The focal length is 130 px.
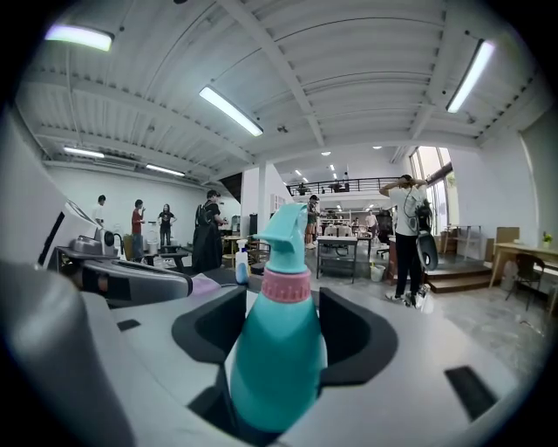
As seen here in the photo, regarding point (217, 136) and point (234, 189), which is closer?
point (217, 136)

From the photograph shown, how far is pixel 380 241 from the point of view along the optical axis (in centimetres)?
260.7

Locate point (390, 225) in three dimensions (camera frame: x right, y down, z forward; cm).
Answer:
(251.7, 5.9, 255.1)

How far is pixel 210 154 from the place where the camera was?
3124mm

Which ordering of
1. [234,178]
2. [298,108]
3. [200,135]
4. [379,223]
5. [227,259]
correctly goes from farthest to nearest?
[234,178]
[227,259]
[379,223]
[200,135]
[298,108]

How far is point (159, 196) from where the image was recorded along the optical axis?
3.638m

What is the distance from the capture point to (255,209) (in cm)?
410.9

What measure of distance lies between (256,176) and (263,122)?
210.2 cm

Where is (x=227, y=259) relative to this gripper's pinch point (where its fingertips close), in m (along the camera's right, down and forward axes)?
(-1.346, 0.872, 3.025)

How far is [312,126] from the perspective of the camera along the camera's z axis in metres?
1.980

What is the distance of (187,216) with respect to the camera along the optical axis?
176.27 inches

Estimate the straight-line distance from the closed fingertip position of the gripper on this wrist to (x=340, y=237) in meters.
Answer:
2.615

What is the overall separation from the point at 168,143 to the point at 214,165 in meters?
1.582

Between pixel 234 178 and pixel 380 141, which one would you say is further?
pixel 234 178

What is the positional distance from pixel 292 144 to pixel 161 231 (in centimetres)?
459.1

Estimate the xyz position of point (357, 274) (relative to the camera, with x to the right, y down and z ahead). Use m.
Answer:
(1.441, 0.983, 2.226)

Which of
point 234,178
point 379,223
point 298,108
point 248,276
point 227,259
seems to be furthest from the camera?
point 234,178

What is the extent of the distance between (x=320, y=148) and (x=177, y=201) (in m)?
5.050

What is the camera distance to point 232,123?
2.070 metres

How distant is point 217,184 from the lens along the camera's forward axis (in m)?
5.005

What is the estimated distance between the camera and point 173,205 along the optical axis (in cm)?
406.1

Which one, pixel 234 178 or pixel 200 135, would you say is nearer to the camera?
pixel 200 135

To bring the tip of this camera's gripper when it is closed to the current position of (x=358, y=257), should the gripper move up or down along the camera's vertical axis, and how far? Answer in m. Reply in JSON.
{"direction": "down", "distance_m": 0.679}

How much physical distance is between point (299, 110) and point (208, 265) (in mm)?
2603

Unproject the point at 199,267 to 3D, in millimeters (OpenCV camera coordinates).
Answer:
(-885, 478, 1245)

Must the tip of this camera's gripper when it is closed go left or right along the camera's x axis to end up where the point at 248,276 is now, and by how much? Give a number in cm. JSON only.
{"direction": "left", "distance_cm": 12.7}

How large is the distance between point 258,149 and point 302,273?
11.741ft
